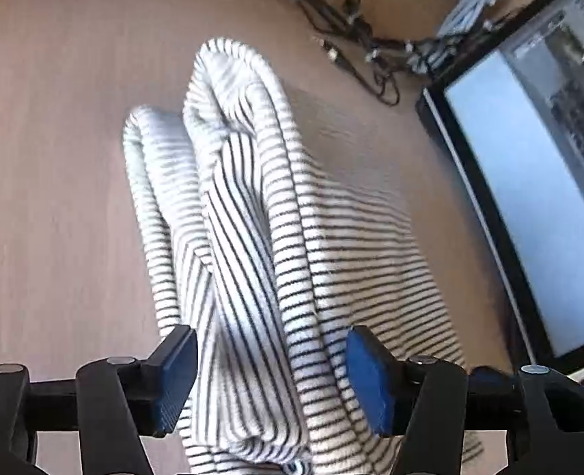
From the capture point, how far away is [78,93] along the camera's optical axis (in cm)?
23.2

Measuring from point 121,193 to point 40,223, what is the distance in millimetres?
46

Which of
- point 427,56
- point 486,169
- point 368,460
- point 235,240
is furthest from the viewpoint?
point 427,56

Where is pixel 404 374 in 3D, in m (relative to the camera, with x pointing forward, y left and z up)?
(0.107, -0.025, -0.030)

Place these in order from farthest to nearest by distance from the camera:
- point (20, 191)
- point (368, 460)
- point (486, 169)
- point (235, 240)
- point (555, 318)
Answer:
point (486, 169), point (555, 318), point (20, 191), point (235, 240), point (368, 460)

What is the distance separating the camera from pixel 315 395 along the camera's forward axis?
12.9cm

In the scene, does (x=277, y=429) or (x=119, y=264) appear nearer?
(x=277, y=429)

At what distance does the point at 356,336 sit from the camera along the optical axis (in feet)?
0.428

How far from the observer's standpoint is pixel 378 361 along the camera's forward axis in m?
0.115

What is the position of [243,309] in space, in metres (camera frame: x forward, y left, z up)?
(0.144, 0.014, -0.021)

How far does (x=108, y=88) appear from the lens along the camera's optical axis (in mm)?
249

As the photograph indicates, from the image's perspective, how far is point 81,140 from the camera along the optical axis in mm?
220

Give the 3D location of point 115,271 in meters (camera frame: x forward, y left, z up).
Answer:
(0.201, 0.074, -0.015)

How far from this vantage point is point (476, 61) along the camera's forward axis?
0.505 metres

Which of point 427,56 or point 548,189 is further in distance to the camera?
point 427,56

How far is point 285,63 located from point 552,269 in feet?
0.956

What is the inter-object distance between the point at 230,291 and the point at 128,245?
0.280 feet

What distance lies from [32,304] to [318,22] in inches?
16.36

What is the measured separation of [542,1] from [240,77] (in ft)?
1.441

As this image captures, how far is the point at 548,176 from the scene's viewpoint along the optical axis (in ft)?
1.386

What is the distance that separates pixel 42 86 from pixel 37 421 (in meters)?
0.188

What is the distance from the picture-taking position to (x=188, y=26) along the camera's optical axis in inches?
12.94

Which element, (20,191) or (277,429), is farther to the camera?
(20,191)
